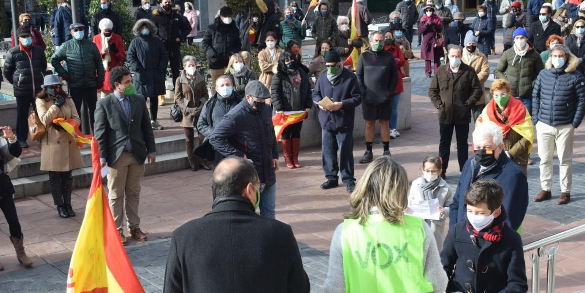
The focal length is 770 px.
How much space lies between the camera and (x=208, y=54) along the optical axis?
42.9 feet

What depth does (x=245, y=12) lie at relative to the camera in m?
15.4

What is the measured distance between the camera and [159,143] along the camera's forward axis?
11211 millimetres

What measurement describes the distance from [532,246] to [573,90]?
14.6 feet

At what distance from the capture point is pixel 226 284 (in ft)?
11.7

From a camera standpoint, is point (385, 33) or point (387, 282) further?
point (385, 33)

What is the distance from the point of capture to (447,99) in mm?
9891

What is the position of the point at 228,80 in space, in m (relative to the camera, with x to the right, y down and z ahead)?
(-0.70, -0.72, 8.46)

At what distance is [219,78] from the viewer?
28.2 feet

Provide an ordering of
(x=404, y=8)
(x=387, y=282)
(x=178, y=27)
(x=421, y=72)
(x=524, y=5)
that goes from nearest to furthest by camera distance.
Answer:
(x=387, y=282)
(x=178, y=27)
(x=421, y=72)
(x=404, y=8)
(x=524, y=5)

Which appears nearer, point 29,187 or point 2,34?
point 29,187

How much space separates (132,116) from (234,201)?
4485mm

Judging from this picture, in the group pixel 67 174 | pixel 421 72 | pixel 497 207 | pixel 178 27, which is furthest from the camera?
pixel 421 72

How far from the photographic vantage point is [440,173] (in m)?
6.84

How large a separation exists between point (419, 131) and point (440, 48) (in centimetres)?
647

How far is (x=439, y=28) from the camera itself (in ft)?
63.5

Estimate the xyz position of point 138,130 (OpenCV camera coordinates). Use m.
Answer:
(-1.60, -0.17, 7.98)

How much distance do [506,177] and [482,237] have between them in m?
1.12

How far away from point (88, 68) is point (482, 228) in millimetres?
7734

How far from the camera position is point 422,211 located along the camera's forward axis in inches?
258

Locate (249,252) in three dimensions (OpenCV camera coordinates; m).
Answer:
(-0.20, 0.49, 3.57)

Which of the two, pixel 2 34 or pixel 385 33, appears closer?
pixel 385 33

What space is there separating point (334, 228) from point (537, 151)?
459 centimetres
